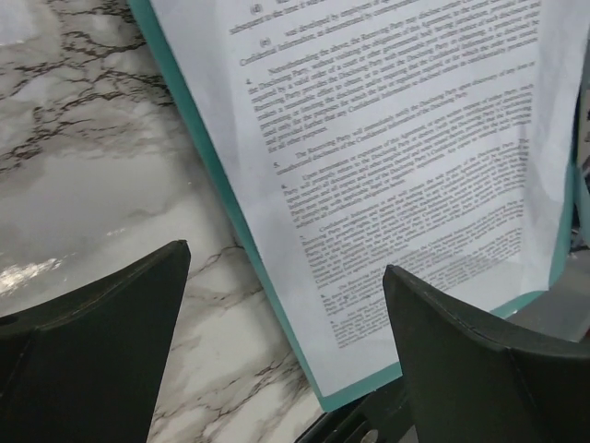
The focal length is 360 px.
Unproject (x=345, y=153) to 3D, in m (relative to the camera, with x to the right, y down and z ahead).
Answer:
(0.027, -0.040, 0.201)

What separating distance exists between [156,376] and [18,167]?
0.105 meters

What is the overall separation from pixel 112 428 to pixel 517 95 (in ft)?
0.860

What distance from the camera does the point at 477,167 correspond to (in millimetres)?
234

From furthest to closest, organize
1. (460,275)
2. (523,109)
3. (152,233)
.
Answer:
(460,275) → (523,109) → (152,233)

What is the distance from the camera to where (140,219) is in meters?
0.183

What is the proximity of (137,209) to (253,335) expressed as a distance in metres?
0.122

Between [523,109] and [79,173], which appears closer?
[79,173]

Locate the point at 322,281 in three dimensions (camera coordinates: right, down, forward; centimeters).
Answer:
(1.6, 3.6, 23.3)

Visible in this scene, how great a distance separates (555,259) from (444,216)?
12.8 centimetres

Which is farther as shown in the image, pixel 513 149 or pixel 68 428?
pixel 513 149

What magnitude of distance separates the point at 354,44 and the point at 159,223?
13.6 cm

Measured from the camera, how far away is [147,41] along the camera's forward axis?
154 millimetres

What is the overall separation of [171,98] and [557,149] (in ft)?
0.824

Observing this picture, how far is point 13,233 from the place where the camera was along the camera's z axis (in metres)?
0.153

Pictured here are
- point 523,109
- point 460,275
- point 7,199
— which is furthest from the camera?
point 460,275

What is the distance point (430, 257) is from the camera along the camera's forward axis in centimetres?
25.2

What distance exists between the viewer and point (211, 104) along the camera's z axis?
170mm

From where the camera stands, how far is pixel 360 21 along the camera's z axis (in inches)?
7.00

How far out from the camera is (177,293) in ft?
0.433

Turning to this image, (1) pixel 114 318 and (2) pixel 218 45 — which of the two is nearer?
(1) pixel 114 318

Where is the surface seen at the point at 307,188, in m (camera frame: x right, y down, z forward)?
(0.006, -0.021, 0.203)

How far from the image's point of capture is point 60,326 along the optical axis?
0.071m
